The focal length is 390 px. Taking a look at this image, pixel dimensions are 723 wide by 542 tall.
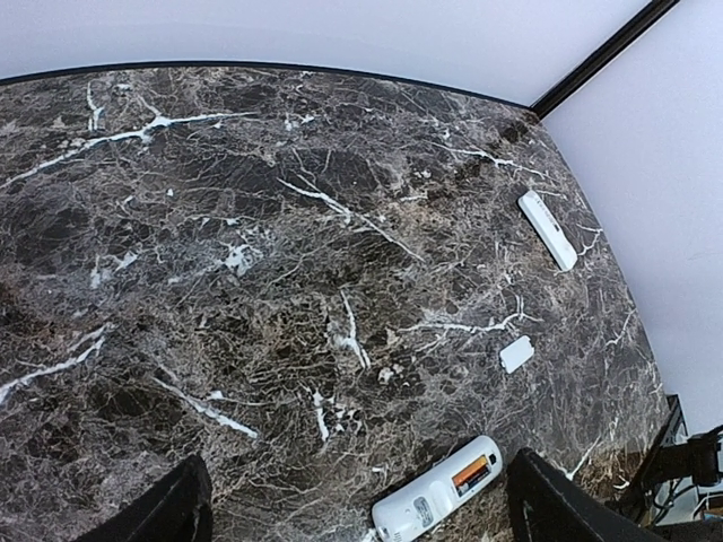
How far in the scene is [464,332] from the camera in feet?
1.27

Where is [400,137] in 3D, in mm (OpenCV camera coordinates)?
(61, -171, 468)

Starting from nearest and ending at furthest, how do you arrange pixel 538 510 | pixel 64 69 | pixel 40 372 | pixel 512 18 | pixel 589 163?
pixel 538 510, pixel 40 372, pixel 64 69, pixel 512 18, pixel 589 163

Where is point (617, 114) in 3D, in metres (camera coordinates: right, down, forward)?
(0.565, -0.335, 0.643)

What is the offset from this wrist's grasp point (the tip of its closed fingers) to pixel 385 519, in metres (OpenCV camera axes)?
(0.024, 0.138, 0.165)

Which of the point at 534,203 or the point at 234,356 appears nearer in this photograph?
the point at 234,356

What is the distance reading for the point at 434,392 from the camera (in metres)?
0.34

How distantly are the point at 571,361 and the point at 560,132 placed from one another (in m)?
0.58

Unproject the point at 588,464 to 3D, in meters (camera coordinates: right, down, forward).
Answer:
(0.309, 0.252, 0.399)

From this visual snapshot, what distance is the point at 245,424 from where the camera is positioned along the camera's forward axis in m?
0.26

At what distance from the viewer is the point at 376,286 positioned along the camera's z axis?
1.183ft

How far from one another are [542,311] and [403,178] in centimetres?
24.9

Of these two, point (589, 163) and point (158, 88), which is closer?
point (158, 88)

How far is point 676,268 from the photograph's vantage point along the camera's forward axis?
0.59 metres

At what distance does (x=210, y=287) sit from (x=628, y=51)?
890 mm

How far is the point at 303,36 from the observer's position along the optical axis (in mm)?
421

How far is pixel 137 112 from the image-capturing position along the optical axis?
1.034 feet

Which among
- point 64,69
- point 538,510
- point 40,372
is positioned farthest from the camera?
point 64,69

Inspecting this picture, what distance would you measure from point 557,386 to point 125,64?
632mm

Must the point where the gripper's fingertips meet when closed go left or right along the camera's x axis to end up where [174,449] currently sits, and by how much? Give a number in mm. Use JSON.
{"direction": "left", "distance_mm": 125}

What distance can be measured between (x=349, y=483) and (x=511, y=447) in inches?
7.45

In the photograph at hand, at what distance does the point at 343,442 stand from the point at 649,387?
61.7cm

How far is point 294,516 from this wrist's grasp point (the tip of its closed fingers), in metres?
0.20

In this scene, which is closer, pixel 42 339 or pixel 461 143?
pixel 42 339

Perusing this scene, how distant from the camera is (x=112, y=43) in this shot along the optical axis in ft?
1.02

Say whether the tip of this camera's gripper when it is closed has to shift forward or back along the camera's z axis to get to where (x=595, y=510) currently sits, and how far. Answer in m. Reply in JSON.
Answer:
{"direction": "back", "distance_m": 0.035}

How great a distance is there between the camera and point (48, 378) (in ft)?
0.67
